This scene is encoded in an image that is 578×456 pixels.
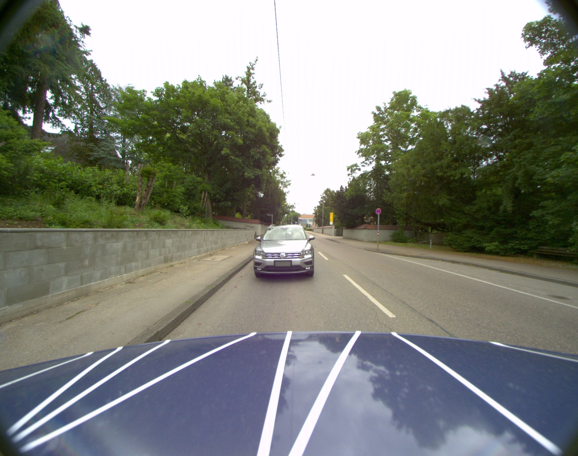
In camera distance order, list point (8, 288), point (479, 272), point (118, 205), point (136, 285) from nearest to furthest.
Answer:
1. point (8, 288)
2. point (136, 285)
3. point (479, 272)
4. point (118, 205)

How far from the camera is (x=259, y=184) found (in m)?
18.3

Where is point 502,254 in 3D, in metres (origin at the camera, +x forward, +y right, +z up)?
(11.33, 11.83, -1.37)

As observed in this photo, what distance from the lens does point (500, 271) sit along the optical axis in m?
8.07

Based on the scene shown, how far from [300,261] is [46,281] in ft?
16.0

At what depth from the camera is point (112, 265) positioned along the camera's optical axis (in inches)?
175

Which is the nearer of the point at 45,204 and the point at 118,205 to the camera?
the point at 45,204

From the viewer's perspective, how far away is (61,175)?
6.41 m

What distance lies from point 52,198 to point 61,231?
1.53 metres

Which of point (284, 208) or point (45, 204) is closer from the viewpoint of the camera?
point (45, 204)

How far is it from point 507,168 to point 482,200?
2417 mm

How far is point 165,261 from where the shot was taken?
20.8ft

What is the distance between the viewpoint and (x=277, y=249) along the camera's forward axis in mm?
5874

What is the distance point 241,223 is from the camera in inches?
945

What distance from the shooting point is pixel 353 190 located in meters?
24.6

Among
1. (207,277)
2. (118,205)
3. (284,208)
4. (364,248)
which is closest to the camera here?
(207,277)

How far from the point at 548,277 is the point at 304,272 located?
8.76 m

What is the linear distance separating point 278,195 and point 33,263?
24.6 metres

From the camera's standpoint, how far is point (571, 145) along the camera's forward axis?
846 cm

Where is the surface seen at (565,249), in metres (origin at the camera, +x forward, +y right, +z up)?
(10.09, 13.70, -0.94)

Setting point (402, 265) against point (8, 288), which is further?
point (402, 265)

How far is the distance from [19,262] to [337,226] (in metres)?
42.2

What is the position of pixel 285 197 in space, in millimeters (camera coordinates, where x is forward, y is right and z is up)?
(37332, -849, 6073)
